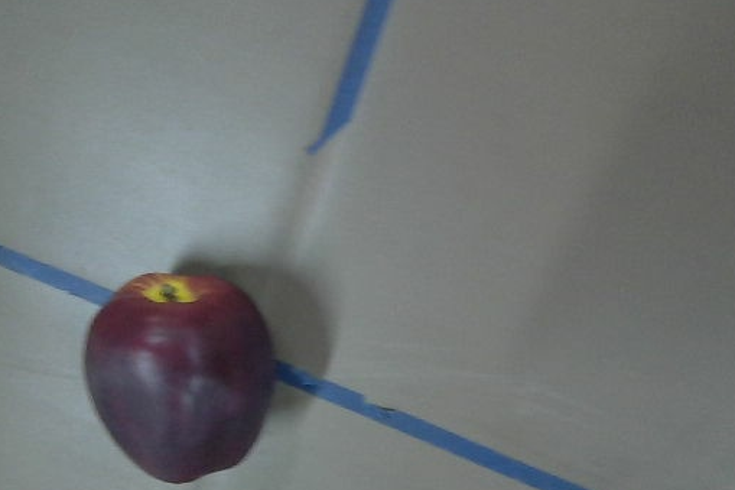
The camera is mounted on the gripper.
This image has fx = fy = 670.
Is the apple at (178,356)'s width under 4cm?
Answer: no
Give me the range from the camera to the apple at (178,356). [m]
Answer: around 0.258m
